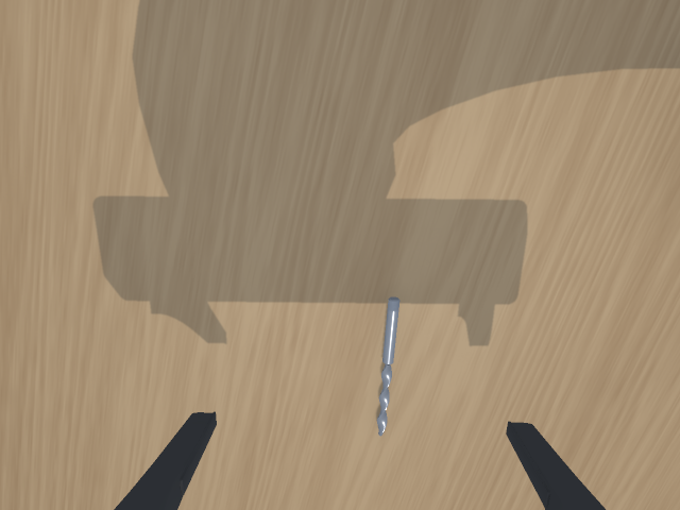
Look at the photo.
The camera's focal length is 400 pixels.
The estimated distance from the surface at x=609, y=447 to the surface at x=360, y=265 is 0.145m.
Measured in 3D, the distance from the surface at x=495, y=447 to the surface at x=575, y=83 is 0.156m.
Seen from the camera, the surface at x=575, y=83 lies at a depth of 0.141m.
The distance from the camera to the surface at x=592, y=375 is 0.174m.
Comparing how far the surface at x=490, y=67 and the surface at x=495, y=447 are from the camera, the nearer is the surface at x=490, y=67.
